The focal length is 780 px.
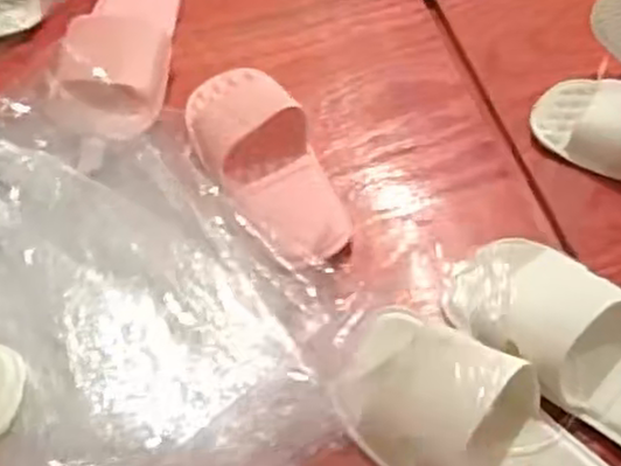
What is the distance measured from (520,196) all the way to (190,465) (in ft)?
1.16

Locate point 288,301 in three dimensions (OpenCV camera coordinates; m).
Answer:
(-0.016, 0.056, 0.631)

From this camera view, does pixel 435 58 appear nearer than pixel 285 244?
No

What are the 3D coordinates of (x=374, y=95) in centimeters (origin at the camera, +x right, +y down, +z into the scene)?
(6.4, -13.3, 76.5)

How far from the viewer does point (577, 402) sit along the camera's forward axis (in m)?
0.55

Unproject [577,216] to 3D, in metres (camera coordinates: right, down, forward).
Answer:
(0.232, -0.015, 0.656)

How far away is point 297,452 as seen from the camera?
58.3 centimetres

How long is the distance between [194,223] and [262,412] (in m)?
0.17

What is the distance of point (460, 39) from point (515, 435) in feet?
1.41

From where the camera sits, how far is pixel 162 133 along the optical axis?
0.72 metres

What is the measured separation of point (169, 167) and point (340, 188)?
5.81 inches

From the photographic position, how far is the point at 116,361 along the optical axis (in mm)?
624

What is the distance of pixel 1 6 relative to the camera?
80.8 centimetres

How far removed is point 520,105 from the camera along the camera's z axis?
0.73 meters

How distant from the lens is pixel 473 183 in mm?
689

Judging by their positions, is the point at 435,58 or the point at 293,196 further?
the point at 435,58

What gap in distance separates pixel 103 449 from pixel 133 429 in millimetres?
24

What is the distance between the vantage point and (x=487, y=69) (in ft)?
2.51

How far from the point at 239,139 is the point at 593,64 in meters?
0.34

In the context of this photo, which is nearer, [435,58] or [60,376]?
[60,376]

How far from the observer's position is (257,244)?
655 millimetres
